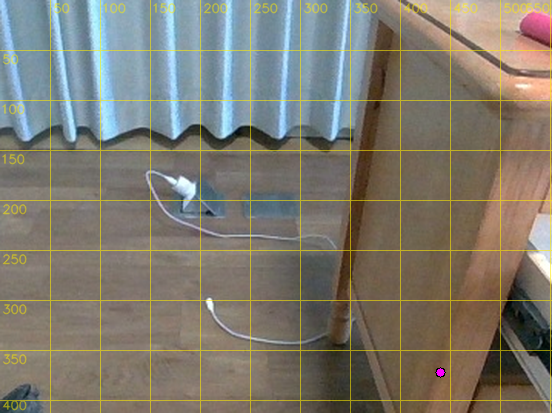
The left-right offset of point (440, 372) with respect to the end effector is 15.7 centimetres to the right.
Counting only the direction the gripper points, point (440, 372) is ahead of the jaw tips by 31.1 centimetres.
